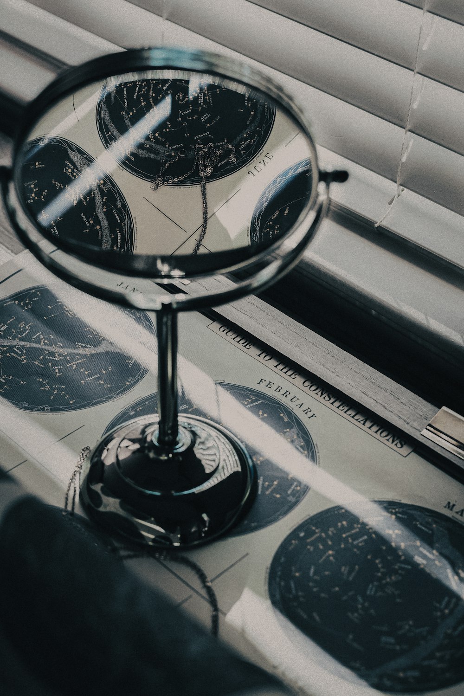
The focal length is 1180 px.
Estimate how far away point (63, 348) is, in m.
0.744
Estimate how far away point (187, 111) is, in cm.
67.3
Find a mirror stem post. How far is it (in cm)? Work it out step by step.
Pixel: (166, 377)
Opposite edges: (165, 305), (168, 447)
Size in the image = sqrt((168 - 165)^2 + (447 - 305)^2) = 142 px
True size: about 7.7 cm
Distance from the camera = focal length * true size / size in the image = 1180 * 7.7 / 142 = 64.0 cm
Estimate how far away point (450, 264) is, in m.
0.763
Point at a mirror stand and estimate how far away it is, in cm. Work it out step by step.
Pixel: (168, 467)
Opposite edges: (168, 306), (168, 546)
Size in the image = 546 - 306 = 240 px
True size: about 13.5 cm
Distance from the camera = focal length * true size / size in the image = 1180 * 13.5 / 240 = 66.4 cm
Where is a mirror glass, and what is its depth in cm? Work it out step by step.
Pixel: (165, 167)
Opposite edges: (17, 167), (313, 165)
Size in the image = sqrt((313 - 17)^2 + (167 - 165)^2) = 296 px
True size: about 16.7 cm
Distance from the camera = focal length * true size / size in the image = 1180 * 16.7 / 296 = 66.6 cm
